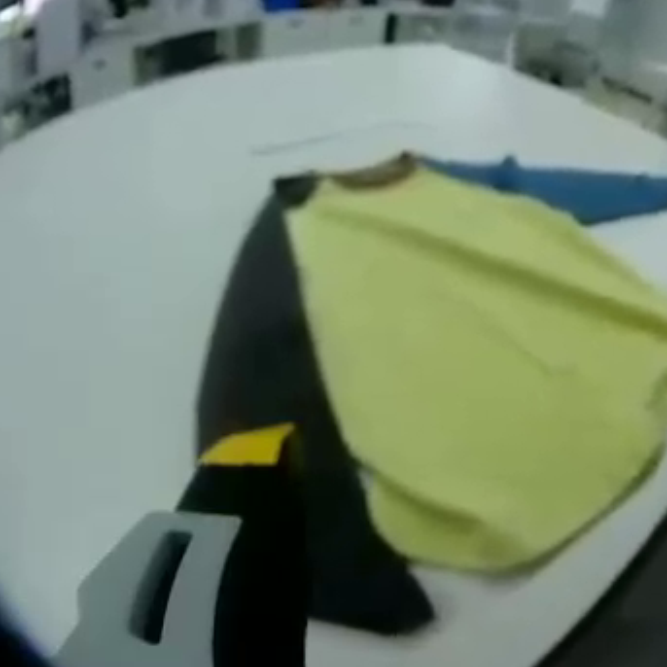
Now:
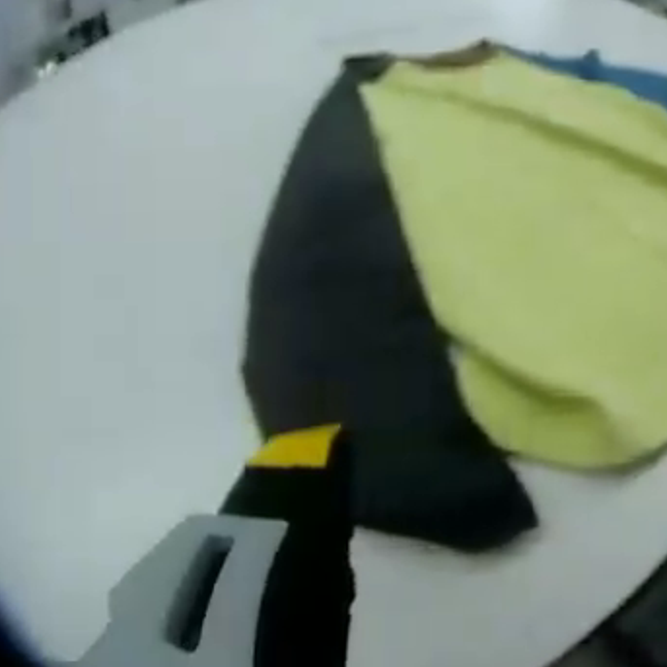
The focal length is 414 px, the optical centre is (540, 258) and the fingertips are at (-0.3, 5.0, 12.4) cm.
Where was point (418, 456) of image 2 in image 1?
[333, 558]
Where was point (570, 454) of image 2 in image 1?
[463, 558]
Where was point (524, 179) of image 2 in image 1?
[428, 308]
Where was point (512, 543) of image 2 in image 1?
[413, 631]
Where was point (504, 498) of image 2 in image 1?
[405, 593]
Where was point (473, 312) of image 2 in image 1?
[378, 440]
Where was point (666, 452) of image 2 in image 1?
[553, 557]
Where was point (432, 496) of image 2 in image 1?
[344, 590]
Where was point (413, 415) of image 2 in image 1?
[328, 525]
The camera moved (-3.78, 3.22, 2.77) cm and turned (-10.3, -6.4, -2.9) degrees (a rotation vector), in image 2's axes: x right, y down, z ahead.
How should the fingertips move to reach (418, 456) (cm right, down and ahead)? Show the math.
In image 1: (333, 558)
Lens distortion: too large to triangulate
Estimated depth ~ 14.0 cm
Right of the camera ~ -4.7 cm
Down from the camera ~ 7.5 cm
From the fingertips = (right, down, depth) - fingertips = (-4.7, 7.5, 14.0) - (-0.3, 5.0, 12.4) = (-4.4, 2.5, 1.6) cm
Between the fingers? no
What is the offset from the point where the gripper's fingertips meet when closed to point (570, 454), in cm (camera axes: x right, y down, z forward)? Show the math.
In image 1: (463, 558)
Lens distortion: too large to triangulate
Estimated depth ~ 16.1 cm
Right of the camera ~ 1.3 cm
Down from the camera ~ 8.3 cm
From the fingertips = (right, down, depth) - fingertips = (1.3, 8.3, 16.1) - (-0.3, 5.0, 12.4) = (1.6, 3.3, 3.7) cm
Between the fingers? no
